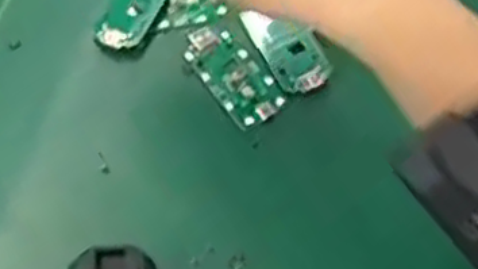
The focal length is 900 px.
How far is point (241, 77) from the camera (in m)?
0.489
